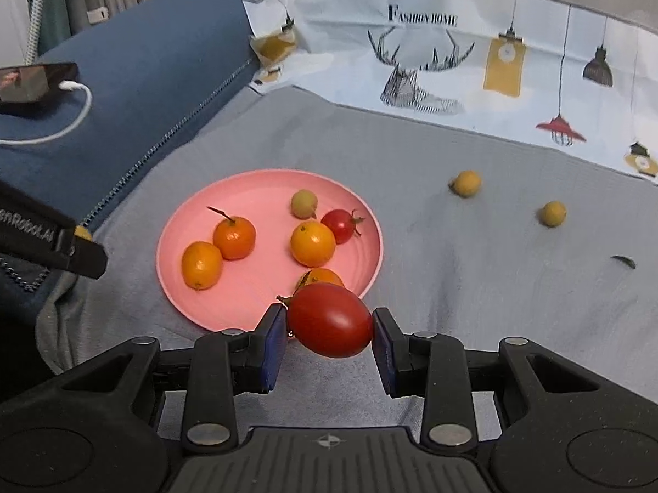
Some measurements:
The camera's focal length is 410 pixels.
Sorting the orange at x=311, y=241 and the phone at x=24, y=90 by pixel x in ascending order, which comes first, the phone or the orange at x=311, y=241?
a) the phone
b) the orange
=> a
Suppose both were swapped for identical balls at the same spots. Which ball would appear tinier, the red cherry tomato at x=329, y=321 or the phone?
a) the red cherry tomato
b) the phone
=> b
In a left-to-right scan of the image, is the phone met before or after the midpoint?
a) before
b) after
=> a
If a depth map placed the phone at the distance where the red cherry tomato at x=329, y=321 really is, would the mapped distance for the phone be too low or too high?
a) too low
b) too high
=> a
